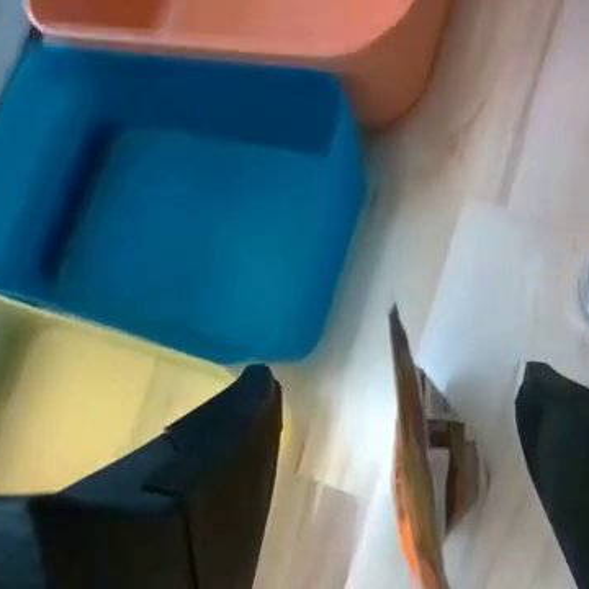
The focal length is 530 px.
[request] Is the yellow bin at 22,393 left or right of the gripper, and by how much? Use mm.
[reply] I need to move sideways to line up with the yellow bin at 22,393, and the move is 202 millimeters to the left.
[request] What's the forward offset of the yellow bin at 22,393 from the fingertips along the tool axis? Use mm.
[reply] Ignoring sideways offset, the yellow bin at 22,393 is ahead of the fingertips along the tool axis by 173 millimeters.
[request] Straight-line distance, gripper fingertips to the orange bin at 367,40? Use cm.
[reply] Measured at the fingertips, my distance to the orange bin at 367,40 is 16 centimeters.
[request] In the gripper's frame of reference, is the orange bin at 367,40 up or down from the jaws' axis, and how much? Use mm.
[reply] The TCP, moving up or down in the gripper's own frame to center on the orange bin at 367,40, needs to go 81 millimeters up.
